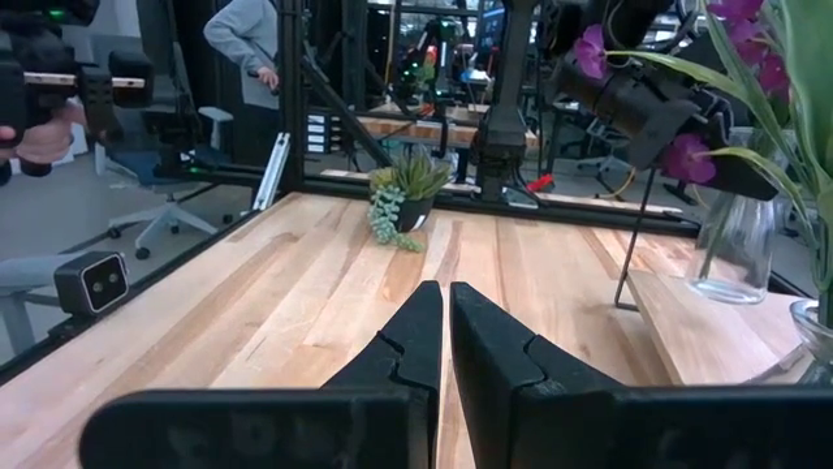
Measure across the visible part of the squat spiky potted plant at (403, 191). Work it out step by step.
True size ~ 13.7 cm
Edge pixels: (383, 244), (417, 155)
Size in pixels = sqrt((417 - 383)**2 + (244 - 155)**2) = 95 px
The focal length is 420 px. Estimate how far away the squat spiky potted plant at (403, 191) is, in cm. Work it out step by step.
Depth = focal length * true size / size in pixels = 420 * 13.7 / 95 = 60.6 cm
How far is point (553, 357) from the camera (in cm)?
6.6
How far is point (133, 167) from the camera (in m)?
2.19
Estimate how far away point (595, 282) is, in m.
0.54
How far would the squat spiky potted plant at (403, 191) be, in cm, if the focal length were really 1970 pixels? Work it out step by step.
Depth = focal length * true size / size in pixels = 1970 * 13.7 / 95 = 284.1 cm
